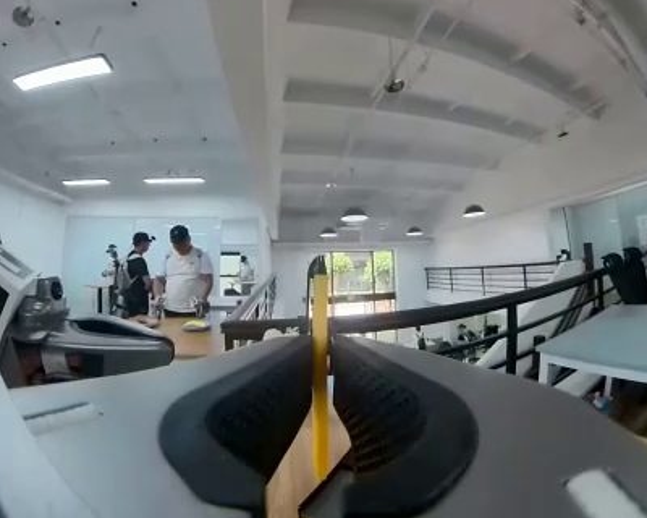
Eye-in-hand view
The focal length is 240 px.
Camera distance of point column 126, row 102?
Answer: 2.59 meters
Compared with point column 136, row 127, is point column 133, row 190 farther from the camera?
Answer: yes
How distant is point column 136, row 127 from point column 126, row 102?
Answer: 0.72 meters
distance from camera to point column 160, row 133?
Answer: 3.58 meters
how far away is point column 358, row 68 from the camera in this shot
Answer: 2.53 meters
Camera distance of point column 319, row 60?
Answer: 2.37 meters
